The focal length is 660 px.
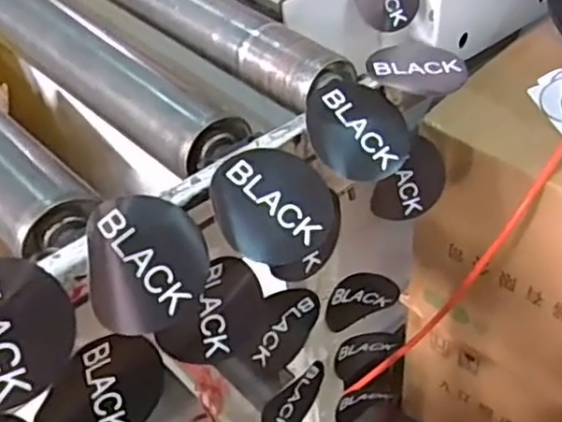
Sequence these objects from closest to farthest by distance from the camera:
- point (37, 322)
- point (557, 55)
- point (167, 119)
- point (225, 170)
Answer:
point (37, 322), point (225, 170), point (167, 119), point (557, 55)

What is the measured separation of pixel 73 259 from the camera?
38.6 centimetres

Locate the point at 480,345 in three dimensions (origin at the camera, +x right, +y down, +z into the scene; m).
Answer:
(0.244, 0.166, 0.784)

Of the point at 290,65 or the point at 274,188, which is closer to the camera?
the point at 274,188

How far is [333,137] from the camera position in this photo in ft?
1.473

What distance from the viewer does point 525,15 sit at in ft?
2.588

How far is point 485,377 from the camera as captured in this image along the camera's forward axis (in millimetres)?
842

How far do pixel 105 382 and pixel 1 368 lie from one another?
0.087 metres

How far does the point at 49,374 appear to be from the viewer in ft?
1.242

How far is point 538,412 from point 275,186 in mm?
566

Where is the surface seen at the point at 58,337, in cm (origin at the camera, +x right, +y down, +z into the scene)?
(-11.4, 6.7, 38.1)

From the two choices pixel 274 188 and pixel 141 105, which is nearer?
pixel 274 188

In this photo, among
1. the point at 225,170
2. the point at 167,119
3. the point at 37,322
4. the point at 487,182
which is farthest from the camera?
the point at 487,182

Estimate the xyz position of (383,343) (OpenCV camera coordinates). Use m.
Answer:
(0.107, 0.137, 0.675)

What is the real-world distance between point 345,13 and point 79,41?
0.247m

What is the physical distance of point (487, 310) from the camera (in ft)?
2.410

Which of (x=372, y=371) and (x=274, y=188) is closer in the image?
(x=274, y=188)

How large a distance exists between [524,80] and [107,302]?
52.9 centimetres

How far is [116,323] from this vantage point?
379mm

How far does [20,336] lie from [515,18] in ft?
2.182

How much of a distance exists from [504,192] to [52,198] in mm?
410

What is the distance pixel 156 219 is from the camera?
1.331 ft

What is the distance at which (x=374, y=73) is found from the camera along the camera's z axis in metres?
0.495
